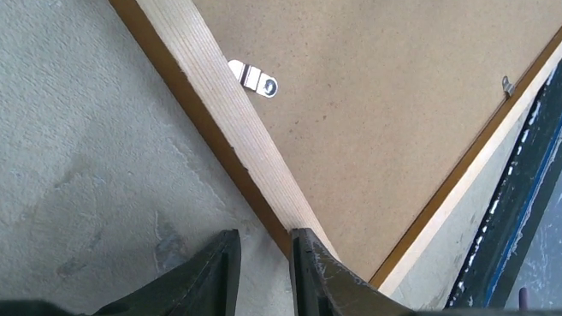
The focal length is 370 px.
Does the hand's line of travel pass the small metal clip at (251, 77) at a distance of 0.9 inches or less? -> no
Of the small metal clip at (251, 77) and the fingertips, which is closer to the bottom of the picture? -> the fingertips
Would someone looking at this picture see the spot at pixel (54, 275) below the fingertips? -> yes
